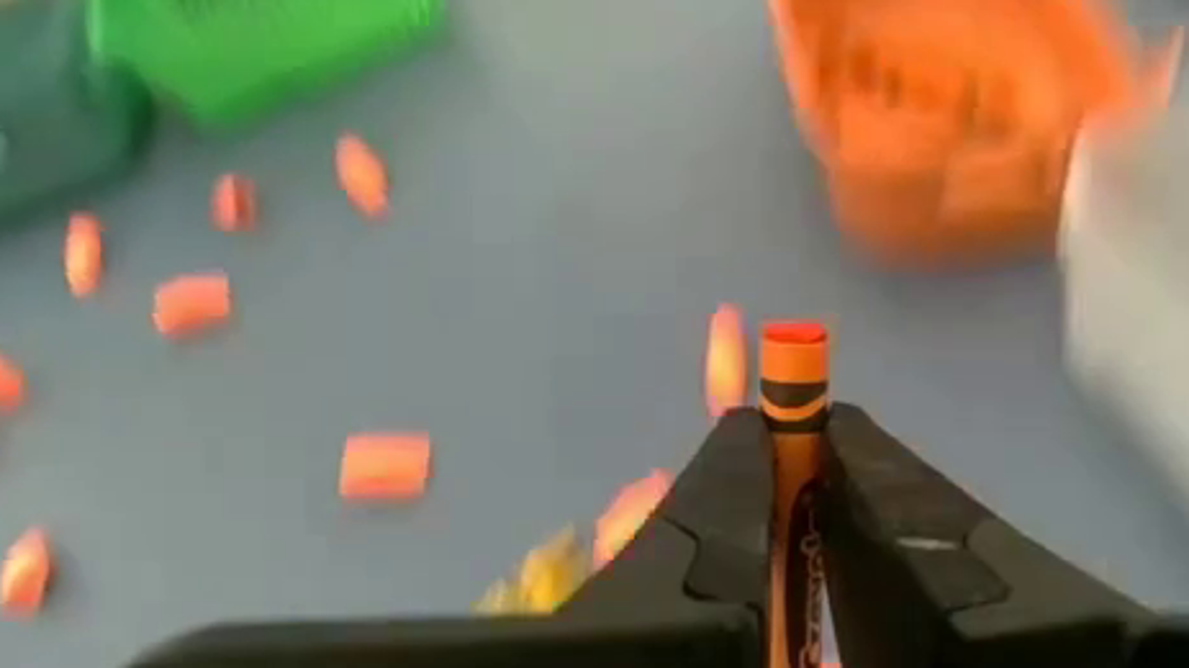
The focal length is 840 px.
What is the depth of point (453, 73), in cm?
39.3
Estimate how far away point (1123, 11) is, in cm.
33.1
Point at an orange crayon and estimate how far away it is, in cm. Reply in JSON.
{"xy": [794, 353], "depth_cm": 9.7}
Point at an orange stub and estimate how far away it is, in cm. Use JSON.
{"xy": [383, 463], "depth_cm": 26.5}
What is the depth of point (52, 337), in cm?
33.5
